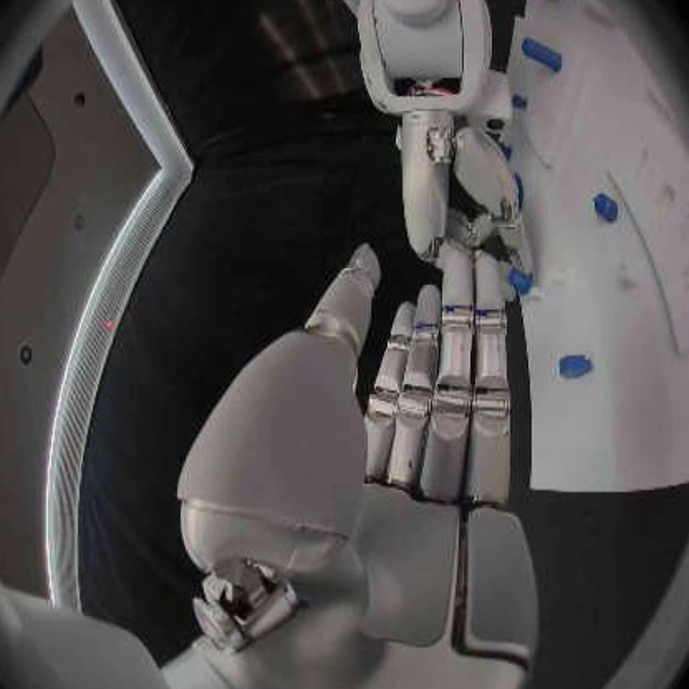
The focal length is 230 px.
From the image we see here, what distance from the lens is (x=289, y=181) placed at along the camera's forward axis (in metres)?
0.965

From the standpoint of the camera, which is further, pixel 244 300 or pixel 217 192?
pixel 217 192

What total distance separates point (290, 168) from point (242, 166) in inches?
14.95

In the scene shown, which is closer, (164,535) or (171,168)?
(164,535)

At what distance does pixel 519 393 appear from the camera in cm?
21.4

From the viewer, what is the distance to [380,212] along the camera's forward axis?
0.798 m

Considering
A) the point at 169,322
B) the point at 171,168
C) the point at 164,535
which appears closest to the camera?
the point at 164,535

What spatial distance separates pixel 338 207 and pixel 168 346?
2.831 feet

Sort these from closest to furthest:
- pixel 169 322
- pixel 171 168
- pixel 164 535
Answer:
1. pixel 164 535
2. pixel 169 322
3. pixel 171 168

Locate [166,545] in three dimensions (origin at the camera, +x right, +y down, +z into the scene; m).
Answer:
(-0.618, 0.558, 0.513)

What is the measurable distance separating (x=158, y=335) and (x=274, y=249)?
642 millimetres

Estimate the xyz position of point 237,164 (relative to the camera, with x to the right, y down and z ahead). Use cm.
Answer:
(-64.9, -88.9, 113.7)

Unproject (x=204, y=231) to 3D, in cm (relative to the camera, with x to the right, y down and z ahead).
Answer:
(-72.8, -48.1, 99.8)

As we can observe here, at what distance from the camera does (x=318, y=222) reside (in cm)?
83.7

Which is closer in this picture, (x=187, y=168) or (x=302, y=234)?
(x=302, y=234)

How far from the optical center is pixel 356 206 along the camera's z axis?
2.719 ft

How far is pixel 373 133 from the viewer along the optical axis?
99.5 cm

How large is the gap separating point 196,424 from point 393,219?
92.3cm

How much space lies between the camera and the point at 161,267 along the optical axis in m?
0.997

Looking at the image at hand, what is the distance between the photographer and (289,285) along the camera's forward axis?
2.536ft

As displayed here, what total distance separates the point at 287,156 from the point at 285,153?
0.132 feet

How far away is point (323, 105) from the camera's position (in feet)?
3.082

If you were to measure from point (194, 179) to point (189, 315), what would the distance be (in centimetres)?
101.3
